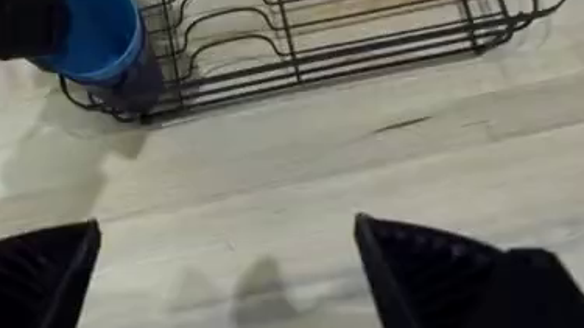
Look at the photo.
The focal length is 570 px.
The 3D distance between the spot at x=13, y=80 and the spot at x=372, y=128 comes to 352mm.
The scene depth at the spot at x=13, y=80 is 539mm.
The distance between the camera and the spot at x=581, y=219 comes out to 509mm.
